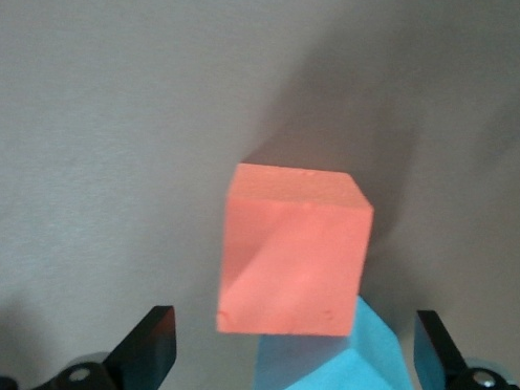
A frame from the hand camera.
A grasp on the orange block located at [298, 223] requires a jaw opening of about 2.3 in.
A straight line from the light blue block located at [311, 378] to the orange block located at [298, 223] would be 3.0 in long.
Measured from the camera, the light blue block located at [311, 378] is 7.3 in away.
The image puts the orange block located at [298, 223] at a depth of 6.5 in.
